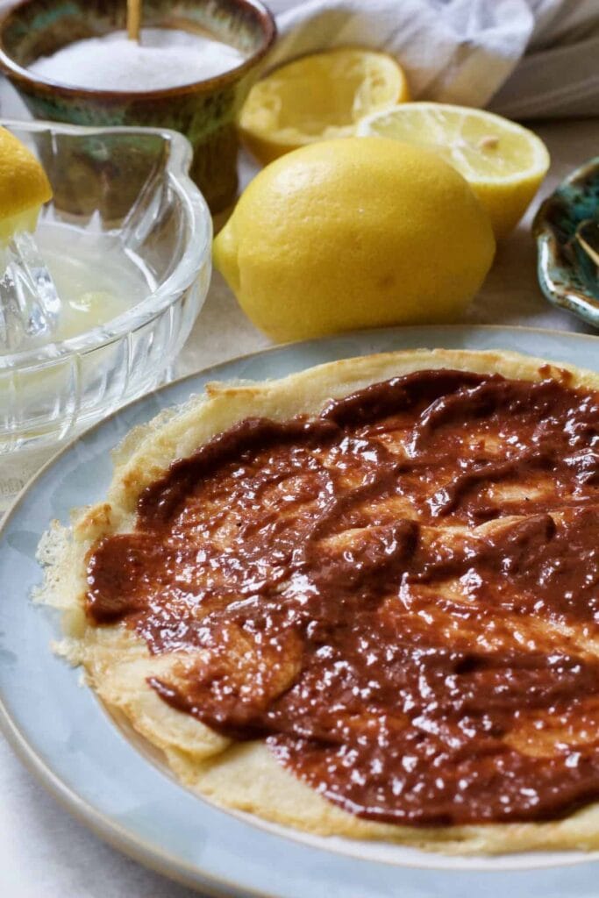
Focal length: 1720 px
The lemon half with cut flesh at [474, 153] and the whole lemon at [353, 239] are 10.1 cm apart.
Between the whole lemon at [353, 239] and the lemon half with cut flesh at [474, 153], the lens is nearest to the whole lemon.
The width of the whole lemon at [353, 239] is 5.6 cm.
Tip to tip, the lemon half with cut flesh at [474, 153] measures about 6.2 cm.
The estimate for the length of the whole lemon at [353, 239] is 8.3 cm.
